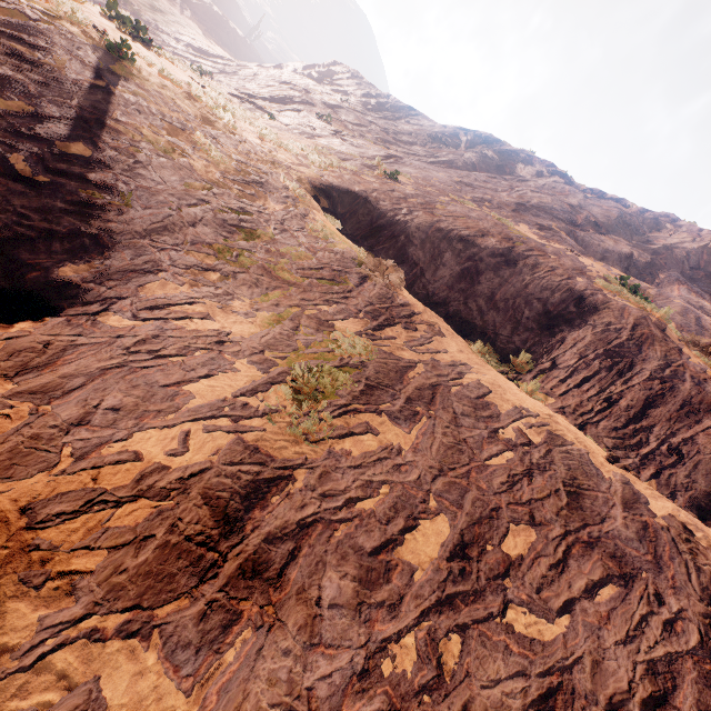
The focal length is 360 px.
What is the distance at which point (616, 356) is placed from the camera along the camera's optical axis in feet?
30.1

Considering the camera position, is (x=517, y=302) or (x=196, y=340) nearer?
(x=196, y=340)

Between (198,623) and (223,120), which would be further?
(223,120)

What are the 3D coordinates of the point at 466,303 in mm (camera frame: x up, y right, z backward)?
(1620, 3466, -11148)

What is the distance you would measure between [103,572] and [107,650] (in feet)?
1.70

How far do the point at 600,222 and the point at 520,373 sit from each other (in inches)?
794

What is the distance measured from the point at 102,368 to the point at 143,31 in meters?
12.6

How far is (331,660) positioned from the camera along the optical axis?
2834 millimetres

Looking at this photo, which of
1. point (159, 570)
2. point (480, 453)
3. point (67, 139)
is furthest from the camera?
point (67, 139)

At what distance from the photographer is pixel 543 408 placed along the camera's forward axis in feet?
21.1

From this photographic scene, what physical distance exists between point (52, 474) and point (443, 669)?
3777mm

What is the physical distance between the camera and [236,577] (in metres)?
3.03

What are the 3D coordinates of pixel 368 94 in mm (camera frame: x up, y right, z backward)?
(31992, 1569, -43656)

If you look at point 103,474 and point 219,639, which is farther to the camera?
point 103,474

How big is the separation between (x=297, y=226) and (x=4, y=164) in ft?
17.0

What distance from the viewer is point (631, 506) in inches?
185

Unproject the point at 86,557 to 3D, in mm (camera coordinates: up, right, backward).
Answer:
(-1584, -2117, -2793)

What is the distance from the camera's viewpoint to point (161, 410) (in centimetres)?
400

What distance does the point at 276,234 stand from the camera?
26.8ft

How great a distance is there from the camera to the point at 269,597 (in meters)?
3.00

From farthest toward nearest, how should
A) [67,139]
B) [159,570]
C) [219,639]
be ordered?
[67,139], [159,570], [219,639]

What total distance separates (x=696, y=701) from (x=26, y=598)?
5.58 m

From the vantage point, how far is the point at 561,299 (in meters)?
10.6
